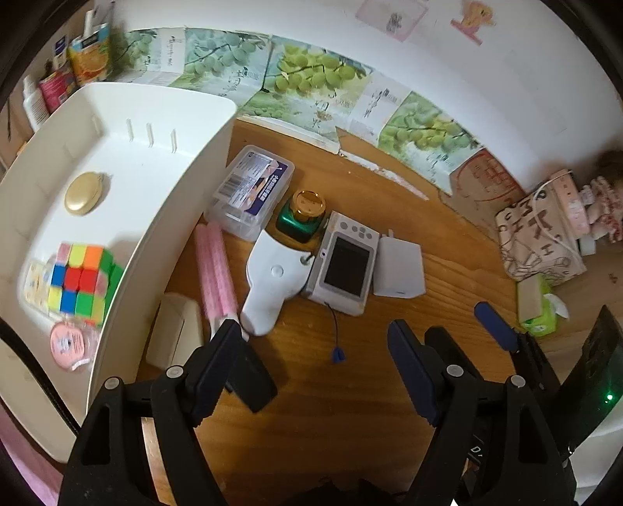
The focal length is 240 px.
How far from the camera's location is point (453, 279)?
0.965ft

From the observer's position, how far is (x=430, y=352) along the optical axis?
0.269 feet

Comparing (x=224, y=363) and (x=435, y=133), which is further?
(x=435, y=133)

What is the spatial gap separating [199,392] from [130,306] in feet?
0.29

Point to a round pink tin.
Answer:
(70, 345)

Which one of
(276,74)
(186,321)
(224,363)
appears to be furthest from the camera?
(276,74)

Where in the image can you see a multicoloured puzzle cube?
(80, 282)

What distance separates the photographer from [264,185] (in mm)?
208

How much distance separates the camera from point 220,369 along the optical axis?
84mm

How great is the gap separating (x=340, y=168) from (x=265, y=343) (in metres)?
0.23

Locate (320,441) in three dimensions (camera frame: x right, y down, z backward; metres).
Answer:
(0.008, 0.166, -0.173)

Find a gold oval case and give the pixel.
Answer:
(83, 193)

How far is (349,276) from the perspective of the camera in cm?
21.3

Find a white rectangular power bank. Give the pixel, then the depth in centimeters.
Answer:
(399, 269), 22.7 centimeters

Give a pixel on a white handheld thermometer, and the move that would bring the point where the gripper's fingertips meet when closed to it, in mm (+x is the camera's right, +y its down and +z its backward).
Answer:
(273, 284), offset (-32, -15, -64)

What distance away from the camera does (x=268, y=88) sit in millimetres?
309

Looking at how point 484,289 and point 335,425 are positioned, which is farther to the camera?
point 484,289

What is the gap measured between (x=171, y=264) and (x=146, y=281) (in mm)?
43

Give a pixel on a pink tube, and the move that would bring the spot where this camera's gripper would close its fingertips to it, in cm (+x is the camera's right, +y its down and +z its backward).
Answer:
(216, 269), offset (-7.6, -2.8, -5.1)

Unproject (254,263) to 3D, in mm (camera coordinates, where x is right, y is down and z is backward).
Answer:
(-48, 2, -195)

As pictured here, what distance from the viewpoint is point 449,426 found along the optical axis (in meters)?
0.05

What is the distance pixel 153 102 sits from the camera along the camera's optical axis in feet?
0.54

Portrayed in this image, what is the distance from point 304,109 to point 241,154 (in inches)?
6.91
